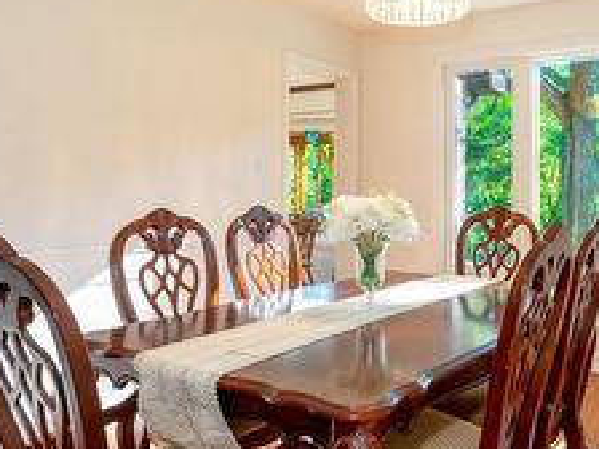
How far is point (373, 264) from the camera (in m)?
2.28
